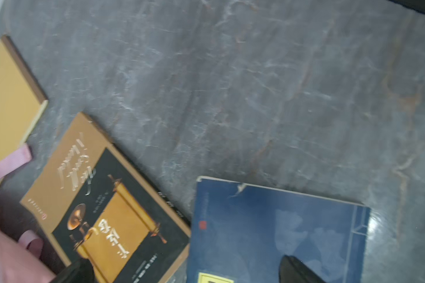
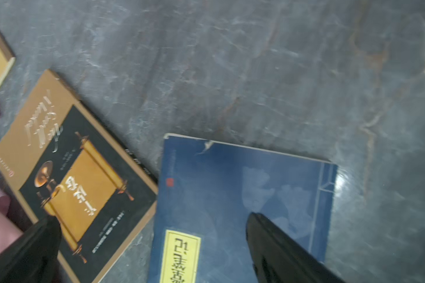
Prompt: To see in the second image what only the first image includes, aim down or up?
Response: up

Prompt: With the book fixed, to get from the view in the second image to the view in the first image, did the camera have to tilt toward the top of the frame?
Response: yes

